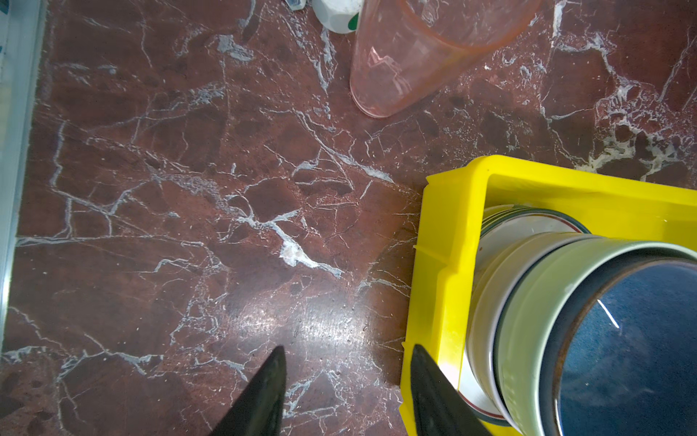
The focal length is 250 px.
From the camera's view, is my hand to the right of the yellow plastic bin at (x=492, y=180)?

no

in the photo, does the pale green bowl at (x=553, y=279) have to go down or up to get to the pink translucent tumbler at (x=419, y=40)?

up

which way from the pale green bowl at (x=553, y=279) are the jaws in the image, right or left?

left

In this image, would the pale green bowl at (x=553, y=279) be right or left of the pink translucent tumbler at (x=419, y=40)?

right

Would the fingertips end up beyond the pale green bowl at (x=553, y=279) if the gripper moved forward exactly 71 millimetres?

yes

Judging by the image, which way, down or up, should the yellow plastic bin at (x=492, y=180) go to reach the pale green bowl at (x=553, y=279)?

down

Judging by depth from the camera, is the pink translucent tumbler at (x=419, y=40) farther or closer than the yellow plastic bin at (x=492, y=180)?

closer

